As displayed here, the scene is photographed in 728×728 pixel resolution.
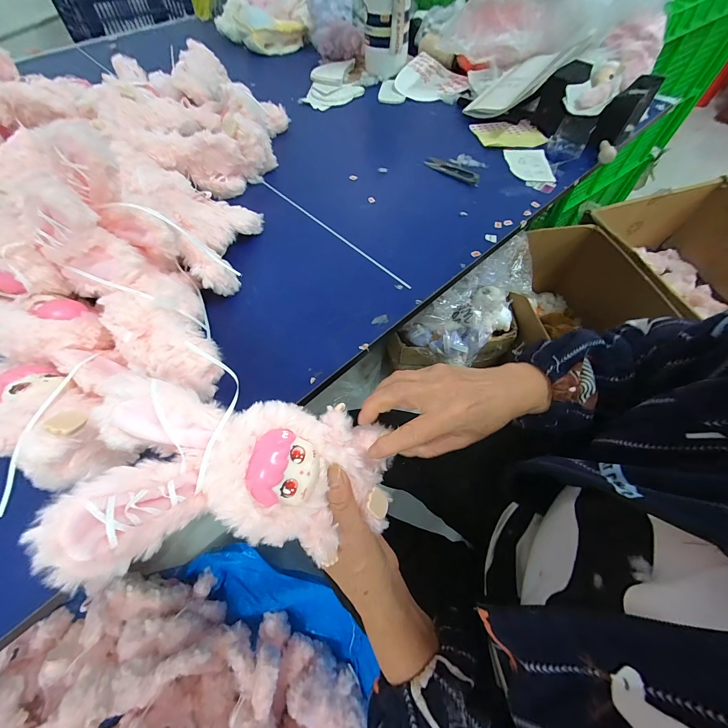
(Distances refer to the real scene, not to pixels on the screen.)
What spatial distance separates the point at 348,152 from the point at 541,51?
1.505 ft

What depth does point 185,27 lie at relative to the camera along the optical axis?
891mm

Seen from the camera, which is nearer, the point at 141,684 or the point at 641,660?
the point at 641,660

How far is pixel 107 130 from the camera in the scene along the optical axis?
433 mm

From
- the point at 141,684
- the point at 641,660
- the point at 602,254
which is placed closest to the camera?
the point at 641,660

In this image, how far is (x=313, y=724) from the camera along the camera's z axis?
49.5 centimetres

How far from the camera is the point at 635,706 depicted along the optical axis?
0.493 ft

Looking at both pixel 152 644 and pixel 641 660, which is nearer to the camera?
pixel 641 660

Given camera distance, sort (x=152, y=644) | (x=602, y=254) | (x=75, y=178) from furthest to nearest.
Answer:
1. (x=602, y=254)
2. (x=152, y=644)
3. (x=75, y=178)

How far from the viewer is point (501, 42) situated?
0.599 meters

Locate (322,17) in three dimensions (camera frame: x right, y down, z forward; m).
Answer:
(-0.098, -0.813, 0.723)

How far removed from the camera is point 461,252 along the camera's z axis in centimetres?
41.9

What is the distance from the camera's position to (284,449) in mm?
227

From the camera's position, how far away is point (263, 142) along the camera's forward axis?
480mm

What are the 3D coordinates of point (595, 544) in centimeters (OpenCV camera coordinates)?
(17.7, 13.8, 23.6)

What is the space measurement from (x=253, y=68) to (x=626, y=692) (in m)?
1.130

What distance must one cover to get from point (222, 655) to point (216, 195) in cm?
81.5

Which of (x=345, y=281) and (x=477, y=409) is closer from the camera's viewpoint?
(x=477, y=409)

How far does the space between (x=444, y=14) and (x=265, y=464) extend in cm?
103.1

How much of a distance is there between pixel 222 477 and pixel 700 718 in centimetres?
26.7

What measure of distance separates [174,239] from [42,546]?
0.922ft

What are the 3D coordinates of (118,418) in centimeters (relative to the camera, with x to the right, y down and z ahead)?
(-18.1, 4.0, 22.7)

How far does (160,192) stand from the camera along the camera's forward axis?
0.391 meters
